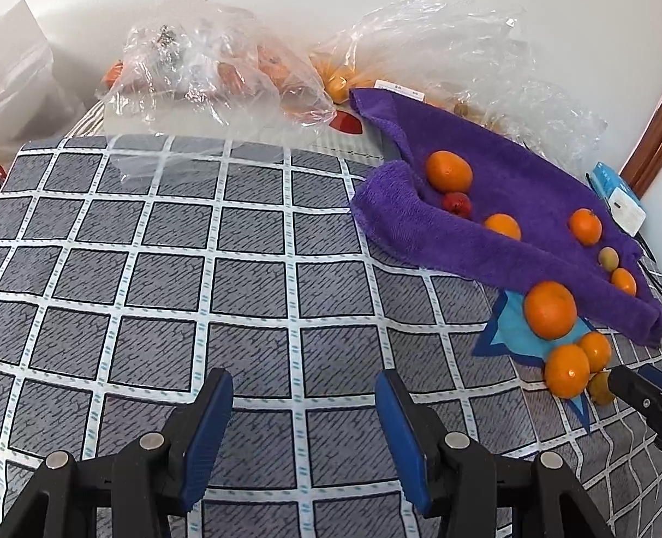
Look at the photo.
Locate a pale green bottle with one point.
can't see any pale green bottle

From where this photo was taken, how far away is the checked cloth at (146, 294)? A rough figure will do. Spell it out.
fourteen centimetres

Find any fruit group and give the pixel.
(551, 309)

